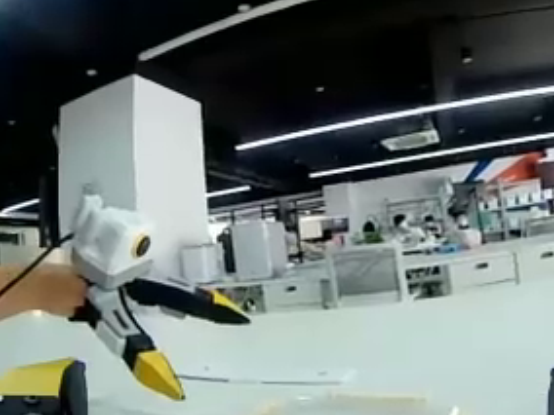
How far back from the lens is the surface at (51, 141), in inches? 173
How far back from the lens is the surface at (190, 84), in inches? 161
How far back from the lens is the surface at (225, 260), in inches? 126
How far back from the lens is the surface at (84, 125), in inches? 134
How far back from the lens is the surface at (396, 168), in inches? 221
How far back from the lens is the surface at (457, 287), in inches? 88
